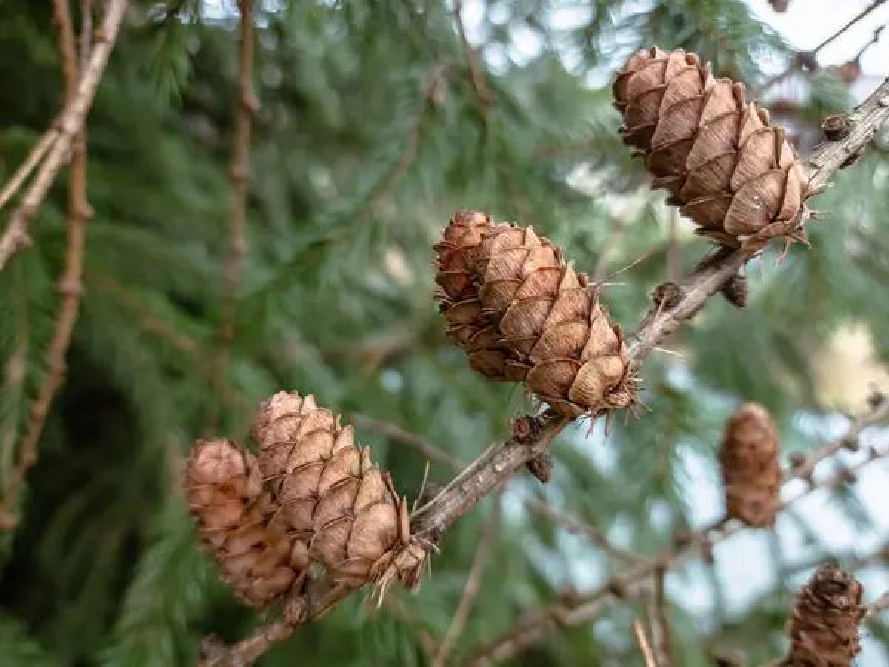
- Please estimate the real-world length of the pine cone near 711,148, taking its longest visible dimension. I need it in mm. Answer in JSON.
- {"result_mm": 32}
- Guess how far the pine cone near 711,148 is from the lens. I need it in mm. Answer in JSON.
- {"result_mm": 164}
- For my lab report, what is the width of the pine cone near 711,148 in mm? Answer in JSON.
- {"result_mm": 16}
